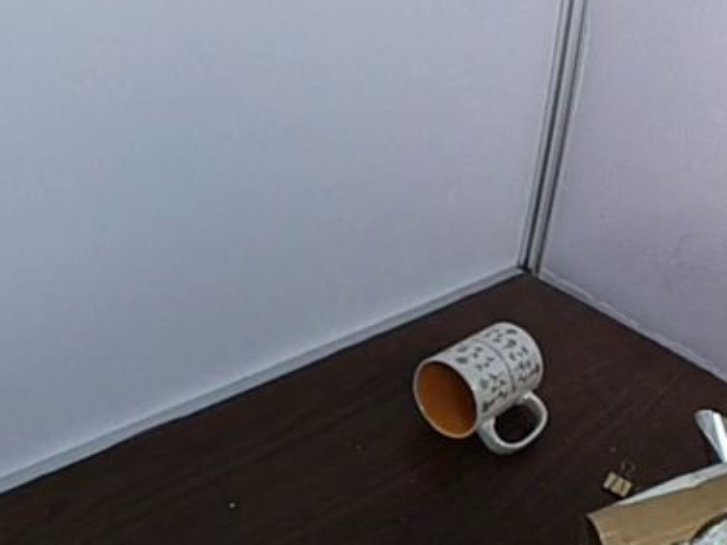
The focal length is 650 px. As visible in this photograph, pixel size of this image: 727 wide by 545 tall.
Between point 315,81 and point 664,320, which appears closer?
point 315,81

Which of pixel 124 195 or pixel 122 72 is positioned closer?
pixel 122 72

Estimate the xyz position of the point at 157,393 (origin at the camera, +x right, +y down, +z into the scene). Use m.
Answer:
(-0.221, 0.128, 0.661)

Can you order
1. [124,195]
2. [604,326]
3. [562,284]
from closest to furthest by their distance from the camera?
1. [124,195]
2. [604,326]
3. [562,284]

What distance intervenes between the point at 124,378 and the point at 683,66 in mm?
788

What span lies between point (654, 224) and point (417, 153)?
1.194 ft

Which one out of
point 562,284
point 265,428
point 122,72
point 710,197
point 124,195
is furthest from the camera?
point 562,284

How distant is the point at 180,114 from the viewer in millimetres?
566

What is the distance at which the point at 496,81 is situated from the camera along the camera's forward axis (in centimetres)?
83.3

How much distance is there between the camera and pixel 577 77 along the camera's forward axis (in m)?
0.901

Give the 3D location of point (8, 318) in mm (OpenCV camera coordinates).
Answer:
(-316, 36, 519)

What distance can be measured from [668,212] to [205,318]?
634 mm

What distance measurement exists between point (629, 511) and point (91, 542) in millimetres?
456

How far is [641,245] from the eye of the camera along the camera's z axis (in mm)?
891

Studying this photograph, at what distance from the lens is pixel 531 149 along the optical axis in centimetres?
94.8

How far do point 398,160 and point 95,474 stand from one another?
1.603ft

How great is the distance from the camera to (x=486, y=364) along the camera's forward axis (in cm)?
63.0

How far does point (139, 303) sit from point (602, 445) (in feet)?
1.652

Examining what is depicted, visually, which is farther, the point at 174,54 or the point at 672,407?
the point at 672,407

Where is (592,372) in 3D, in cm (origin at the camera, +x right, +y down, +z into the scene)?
(28.7, 12.2, 76.9)

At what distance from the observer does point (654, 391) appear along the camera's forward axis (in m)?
0.739

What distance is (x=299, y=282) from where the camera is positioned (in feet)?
2.432

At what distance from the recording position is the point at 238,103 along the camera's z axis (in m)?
0.600
